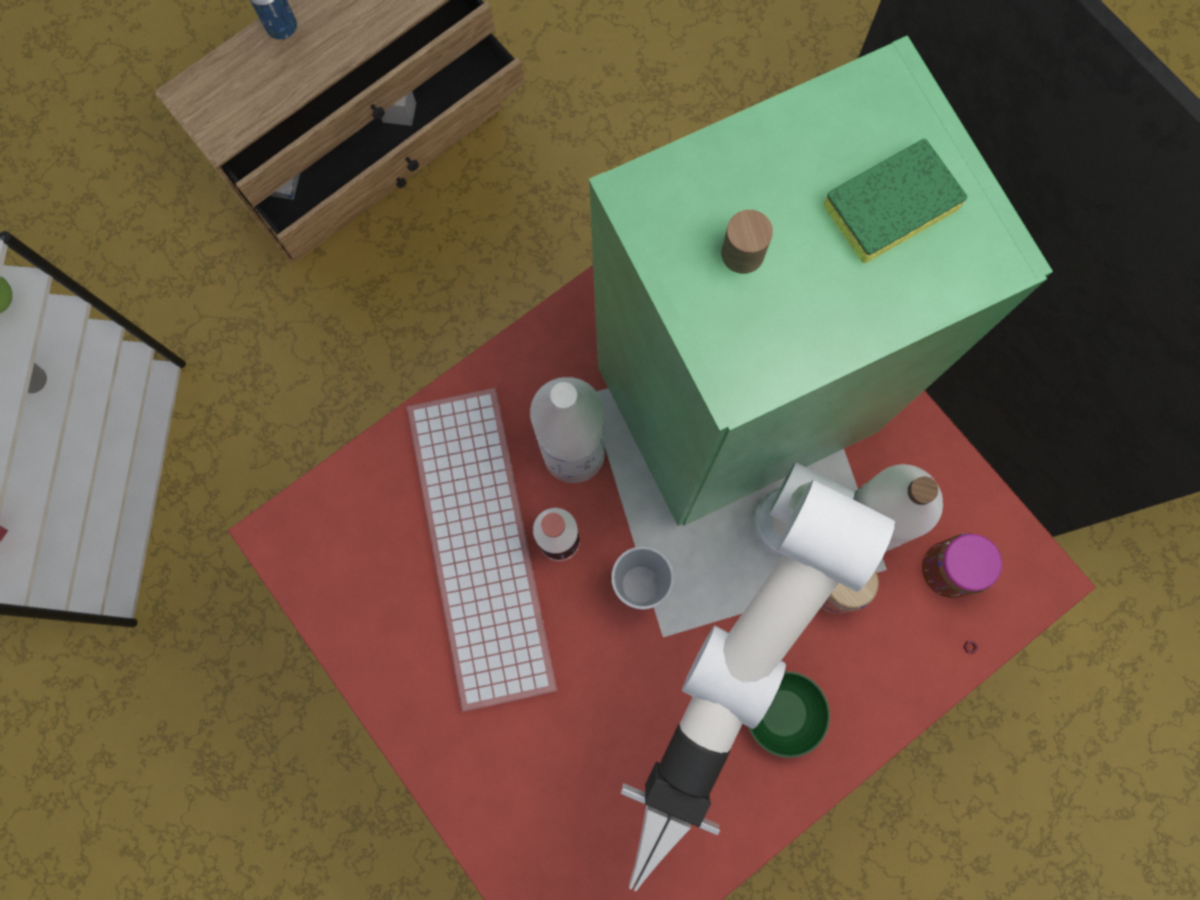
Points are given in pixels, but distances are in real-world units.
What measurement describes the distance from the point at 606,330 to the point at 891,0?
25.21 inches

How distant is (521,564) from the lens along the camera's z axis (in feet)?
4.660

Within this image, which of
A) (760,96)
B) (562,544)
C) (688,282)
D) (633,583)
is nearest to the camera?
(688,282)

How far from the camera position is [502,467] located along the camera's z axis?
1450 millimetres

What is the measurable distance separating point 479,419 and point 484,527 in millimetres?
155

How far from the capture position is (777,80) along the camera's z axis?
2.631 m

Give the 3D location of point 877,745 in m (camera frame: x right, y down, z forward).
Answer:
(0.371, 0.396, 1.380)

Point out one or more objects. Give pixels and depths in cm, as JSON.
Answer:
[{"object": "cup", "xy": [642, 577], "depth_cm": 142.6}, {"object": "cylinder", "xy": [746, 241], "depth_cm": 85.8}]

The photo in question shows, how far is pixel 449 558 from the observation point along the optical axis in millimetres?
1423

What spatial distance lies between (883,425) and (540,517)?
1.609 ft

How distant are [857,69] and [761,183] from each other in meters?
0.145

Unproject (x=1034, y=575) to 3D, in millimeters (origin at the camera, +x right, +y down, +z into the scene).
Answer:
(601, 173, 1425)

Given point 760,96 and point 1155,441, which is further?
point 760,96

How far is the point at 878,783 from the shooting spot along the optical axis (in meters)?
2.265

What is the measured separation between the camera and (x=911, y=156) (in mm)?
899

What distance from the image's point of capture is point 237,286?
99.62 inches

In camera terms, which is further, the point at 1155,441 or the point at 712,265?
the point at 1155,441

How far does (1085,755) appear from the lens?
2.272 metres
